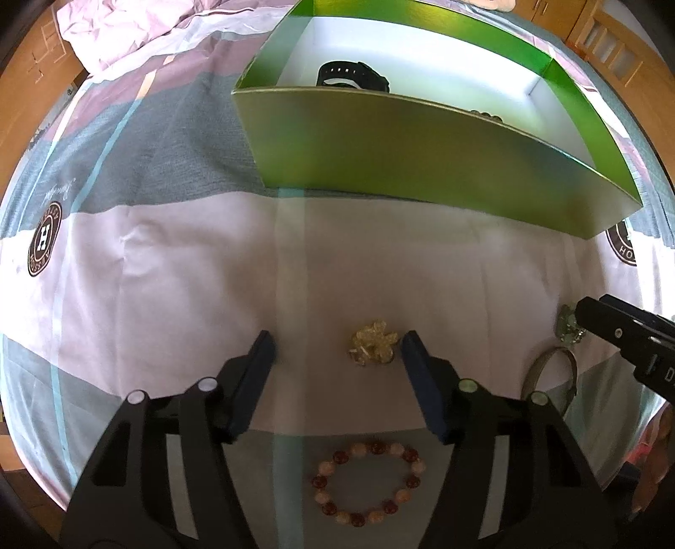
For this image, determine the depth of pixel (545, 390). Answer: Approximately 114 mm.
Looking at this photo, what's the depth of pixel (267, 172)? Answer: Approximately 130 mm.
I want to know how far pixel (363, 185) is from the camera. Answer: Approximately 136 mm.
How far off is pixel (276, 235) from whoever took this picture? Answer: Approximately 133 mm.
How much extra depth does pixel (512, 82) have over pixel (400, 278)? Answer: Approximately 58 mm.
